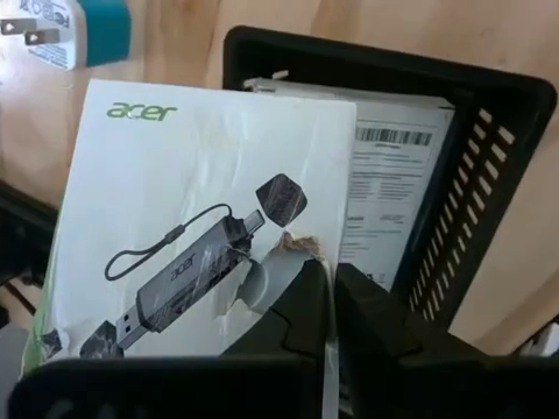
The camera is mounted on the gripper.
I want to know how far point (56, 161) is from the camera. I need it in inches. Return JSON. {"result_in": 10.7}
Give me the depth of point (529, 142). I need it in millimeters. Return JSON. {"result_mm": 120}
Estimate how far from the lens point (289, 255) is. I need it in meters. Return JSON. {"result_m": 0.105}
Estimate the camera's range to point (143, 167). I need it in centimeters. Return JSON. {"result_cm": 11.1}
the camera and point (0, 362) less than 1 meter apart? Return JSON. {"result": true}
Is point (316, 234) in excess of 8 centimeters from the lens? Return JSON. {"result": true}
